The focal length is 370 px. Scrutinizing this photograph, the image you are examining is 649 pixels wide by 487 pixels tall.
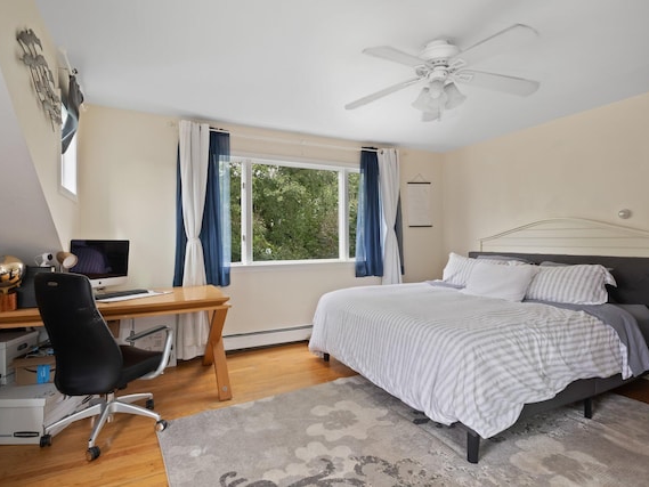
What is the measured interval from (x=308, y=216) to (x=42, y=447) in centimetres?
299

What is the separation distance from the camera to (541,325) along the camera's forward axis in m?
2.12

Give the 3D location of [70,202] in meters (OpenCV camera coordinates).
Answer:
(-1.89, -0.31, 2.80)

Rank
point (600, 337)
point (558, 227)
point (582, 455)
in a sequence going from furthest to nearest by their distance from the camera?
point (558, 227)
point (600, 337)
point (582, 455)

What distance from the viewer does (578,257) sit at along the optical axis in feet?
10.8

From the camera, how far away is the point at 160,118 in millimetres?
3497

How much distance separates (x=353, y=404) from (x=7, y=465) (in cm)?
193

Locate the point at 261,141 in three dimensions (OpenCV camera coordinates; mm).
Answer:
(-666, -1085, 3934)

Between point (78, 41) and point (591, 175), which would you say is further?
point (591, 175)

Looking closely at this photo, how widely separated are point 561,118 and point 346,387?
321 centimetres

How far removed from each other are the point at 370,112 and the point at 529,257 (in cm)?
219

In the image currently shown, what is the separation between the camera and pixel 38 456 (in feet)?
6.67

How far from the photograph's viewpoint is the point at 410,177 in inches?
186

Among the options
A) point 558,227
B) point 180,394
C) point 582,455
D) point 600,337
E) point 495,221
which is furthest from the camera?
point 495,221

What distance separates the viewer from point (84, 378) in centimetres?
202

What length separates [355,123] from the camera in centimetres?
368

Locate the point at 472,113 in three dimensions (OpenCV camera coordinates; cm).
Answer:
(138, -121, 336)

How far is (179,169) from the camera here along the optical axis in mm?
3525

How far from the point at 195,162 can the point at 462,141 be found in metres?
3.04

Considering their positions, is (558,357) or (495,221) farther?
(495,221)

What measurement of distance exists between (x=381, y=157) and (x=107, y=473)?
3820 millimetres

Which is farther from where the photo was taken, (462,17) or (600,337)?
(600,337)

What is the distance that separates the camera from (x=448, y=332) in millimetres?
2017
